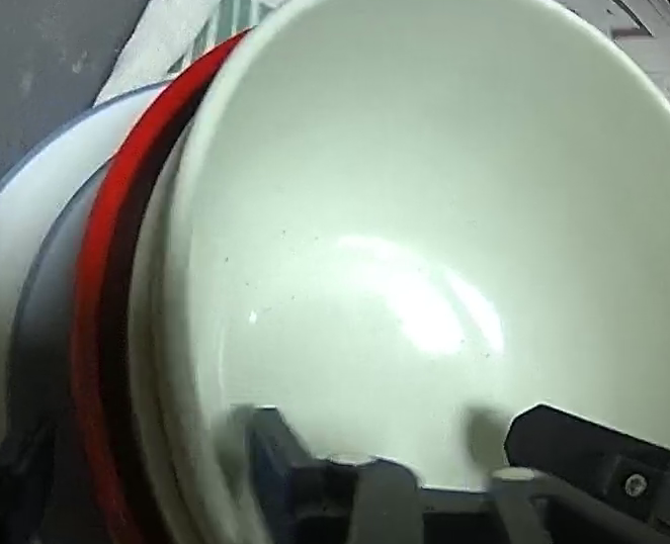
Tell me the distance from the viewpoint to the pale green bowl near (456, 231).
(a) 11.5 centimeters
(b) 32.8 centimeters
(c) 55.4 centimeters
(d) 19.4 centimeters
d
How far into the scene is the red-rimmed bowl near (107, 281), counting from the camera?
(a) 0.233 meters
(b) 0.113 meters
b
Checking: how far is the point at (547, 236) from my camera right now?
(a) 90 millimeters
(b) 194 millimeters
b
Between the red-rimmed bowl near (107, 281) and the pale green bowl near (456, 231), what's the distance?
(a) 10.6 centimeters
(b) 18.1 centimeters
a
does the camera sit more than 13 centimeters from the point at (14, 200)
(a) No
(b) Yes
b
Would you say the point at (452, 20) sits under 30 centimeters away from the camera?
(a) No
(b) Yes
b
